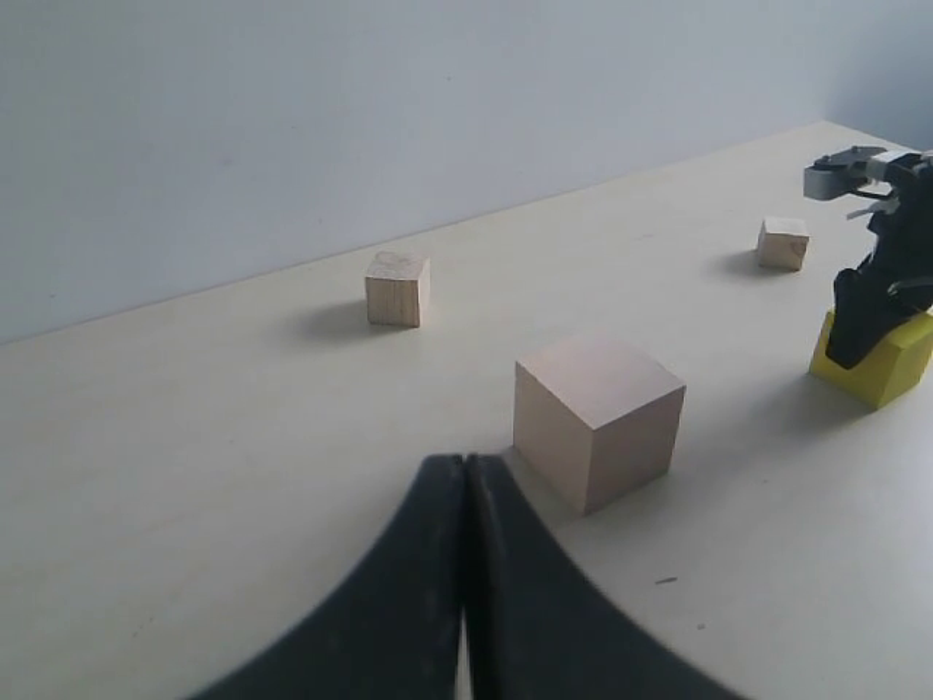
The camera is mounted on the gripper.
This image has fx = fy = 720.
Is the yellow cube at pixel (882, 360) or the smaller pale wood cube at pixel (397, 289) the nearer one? yellow cube
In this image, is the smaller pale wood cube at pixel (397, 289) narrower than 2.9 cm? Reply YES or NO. NO
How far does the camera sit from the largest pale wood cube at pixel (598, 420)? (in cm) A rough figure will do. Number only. 43
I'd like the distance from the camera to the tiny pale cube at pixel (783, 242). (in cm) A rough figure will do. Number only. 72
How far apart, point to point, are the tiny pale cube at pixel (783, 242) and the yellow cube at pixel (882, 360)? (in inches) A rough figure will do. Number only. 8
